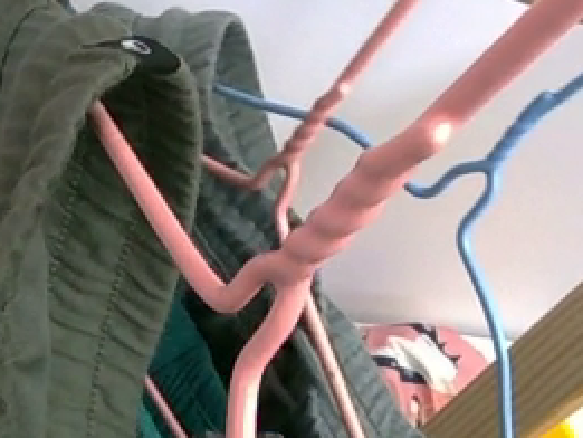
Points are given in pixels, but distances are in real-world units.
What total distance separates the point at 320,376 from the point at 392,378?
463mm

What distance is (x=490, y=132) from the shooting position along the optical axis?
744 mm

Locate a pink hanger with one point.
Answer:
(298, 260)

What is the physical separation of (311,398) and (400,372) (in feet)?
1.575

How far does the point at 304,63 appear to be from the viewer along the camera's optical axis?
65.1 centimetres

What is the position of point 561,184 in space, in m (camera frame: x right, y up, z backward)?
(0.253, 0.031, -0.836)

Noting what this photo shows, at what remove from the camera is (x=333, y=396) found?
0.332 m

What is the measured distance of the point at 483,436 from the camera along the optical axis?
468 millimetres

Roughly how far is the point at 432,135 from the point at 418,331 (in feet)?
2.458

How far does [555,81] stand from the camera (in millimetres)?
714

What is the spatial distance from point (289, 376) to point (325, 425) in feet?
0.098

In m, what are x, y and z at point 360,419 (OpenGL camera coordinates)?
(0.027, -0.079, -0.337)

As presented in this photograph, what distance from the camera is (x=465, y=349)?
2.812 feet

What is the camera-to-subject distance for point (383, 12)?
0.627m

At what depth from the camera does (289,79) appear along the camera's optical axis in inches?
25.92
